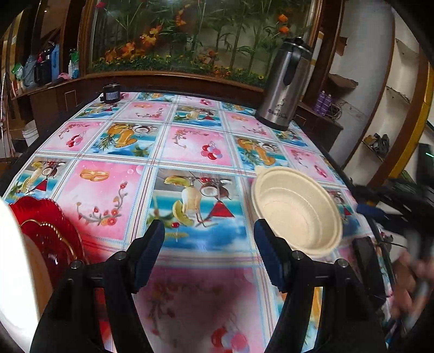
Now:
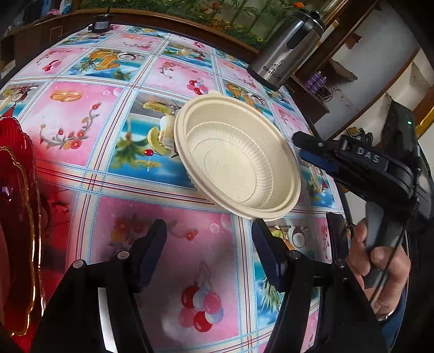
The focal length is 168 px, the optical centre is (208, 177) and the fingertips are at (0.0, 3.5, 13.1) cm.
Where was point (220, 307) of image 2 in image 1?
[247, 344]
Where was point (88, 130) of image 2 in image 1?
[120, 208]
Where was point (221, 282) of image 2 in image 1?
[246, 324]
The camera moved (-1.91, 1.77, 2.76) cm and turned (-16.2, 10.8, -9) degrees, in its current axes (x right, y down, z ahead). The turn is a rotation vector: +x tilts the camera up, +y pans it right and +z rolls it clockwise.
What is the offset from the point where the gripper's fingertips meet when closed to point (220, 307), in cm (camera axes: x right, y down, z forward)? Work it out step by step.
Match in image 1: (247, 344)
Lens distortion: too large to triangulate
Depth: about 11.3 cm
Right of the camera: about 1.1 cm
Down from the camera: about 11.2 cm
Offset = (right, down, depth) - fingertips = (1.1, 11.2, 11.3) - (0.0, 3.5, 13.1) = (1.1, 7.7, -1.8) cm
Between the fingers? no
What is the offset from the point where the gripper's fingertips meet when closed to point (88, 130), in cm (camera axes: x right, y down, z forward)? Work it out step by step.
Match in image 1: (120, 208)
Lens distortion: too large to triangulate
Depth: about 13.6 cm
Right of the camera: about -12.6 cm
Down from the camera: about -5.0 cm
Offset = (right, down, depth) - fingertips = (-12.6, -5.0, 13.6) - (0.0, 3.5, 13.1) = (-12.6, -8.5, 0.5) cm
Between the fingers? no
